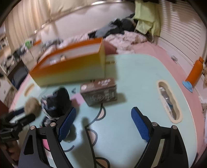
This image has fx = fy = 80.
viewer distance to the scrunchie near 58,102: 11.0 cm
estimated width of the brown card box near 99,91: 5.2 cm
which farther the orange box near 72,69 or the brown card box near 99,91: the orange box
